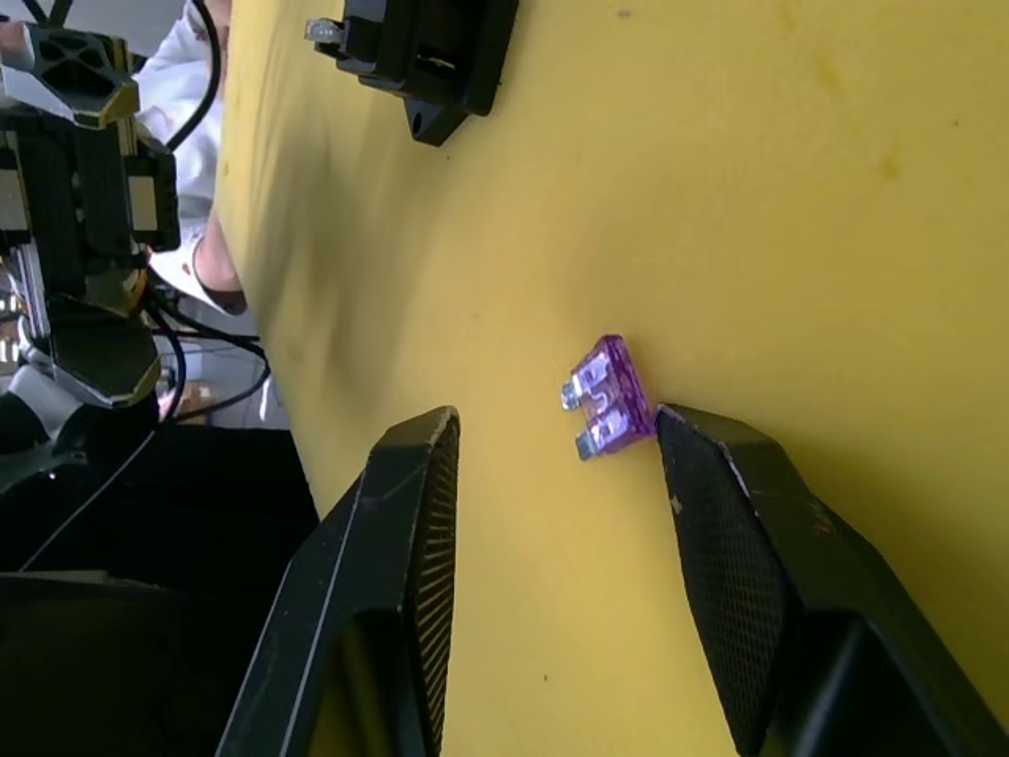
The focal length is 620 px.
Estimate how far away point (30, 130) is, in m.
0.185
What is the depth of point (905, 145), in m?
0.074
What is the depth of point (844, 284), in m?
0.081
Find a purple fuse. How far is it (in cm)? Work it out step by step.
Position in the image: (612, 393)
Edges: (585, 356), (622, 447)
Apparent size = sqrt((622 - 585)^2 + (447 - 356)^2) = 98 px
Actual size: about 1.8 cm
Distance from the camera = focal length * actual size / apparent size = 620 * 1.8 / 98 = 11.4 cm
